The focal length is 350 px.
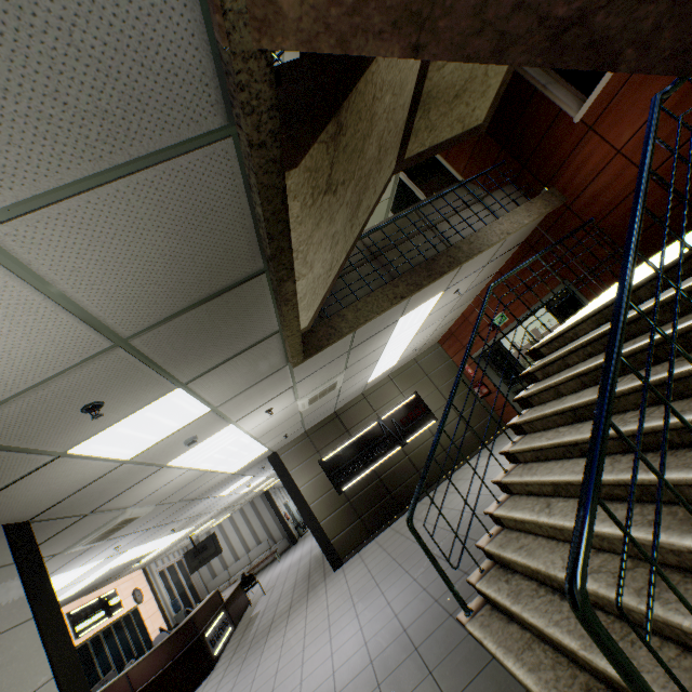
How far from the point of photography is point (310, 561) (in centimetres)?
1170

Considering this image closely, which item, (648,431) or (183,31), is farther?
(648,431)

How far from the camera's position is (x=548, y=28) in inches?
43.9

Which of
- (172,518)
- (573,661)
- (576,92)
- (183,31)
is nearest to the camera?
(183,31)

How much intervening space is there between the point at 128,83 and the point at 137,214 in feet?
1.65

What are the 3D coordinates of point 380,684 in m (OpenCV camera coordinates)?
(0.35, 3.45, 3.52)

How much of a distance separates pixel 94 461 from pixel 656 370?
15.2 feet

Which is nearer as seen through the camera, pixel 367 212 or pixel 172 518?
pixel 367 212

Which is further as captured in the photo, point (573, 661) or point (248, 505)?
point (248, 505)

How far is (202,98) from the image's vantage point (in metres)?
1.25

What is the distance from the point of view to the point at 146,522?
6949mm

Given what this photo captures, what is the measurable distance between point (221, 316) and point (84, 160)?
1.35 meters

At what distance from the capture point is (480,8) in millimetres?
1061

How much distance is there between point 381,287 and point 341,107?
2.83m

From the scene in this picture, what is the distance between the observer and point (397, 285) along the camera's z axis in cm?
460

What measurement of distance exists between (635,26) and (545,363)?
10.7 ft

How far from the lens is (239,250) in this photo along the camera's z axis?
2.02 meters

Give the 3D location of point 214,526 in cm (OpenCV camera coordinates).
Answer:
(-713, 976, 1877)

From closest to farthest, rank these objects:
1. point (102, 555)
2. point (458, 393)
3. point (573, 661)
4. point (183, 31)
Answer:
1. point (183, 31)
2. point (573, 661)
3. point (102, 555)
4. point (458, 393)

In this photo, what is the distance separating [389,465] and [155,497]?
233 inches

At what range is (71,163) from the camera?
3.85 feet

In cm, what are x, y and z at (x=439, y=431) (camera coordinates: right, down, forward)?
(105, 97, 388)

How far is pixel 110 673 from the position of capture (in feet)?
29.9
